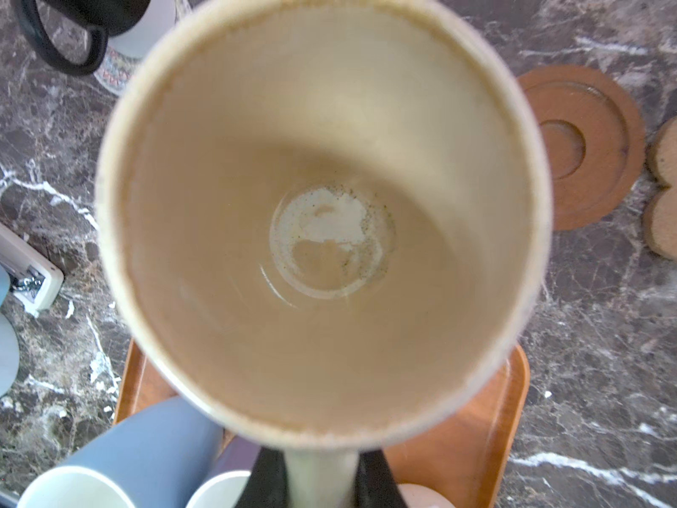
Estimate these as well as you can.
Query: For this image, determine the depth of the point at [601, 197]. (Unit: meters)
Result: Roughly 0.213 meters.
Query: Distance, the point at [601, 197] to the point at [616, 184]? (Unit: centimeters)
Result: I'd say 1.2 centimeters.
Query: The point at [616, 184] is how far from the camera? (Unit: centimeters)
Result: Approximately 21.2 centimeters.
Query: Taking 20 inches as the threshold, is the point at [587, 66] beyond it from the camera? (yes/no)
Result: No.
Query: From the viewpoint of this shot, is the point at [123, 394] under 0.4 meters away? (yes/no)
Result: Yes.
